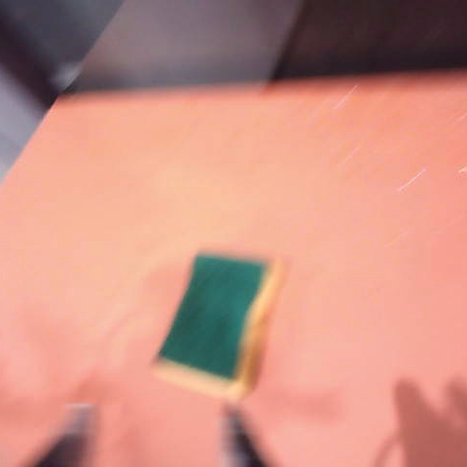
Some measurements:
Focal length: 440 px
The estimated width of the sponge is 69 millimeters.
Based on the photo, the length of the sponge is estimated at 108 millimeters.
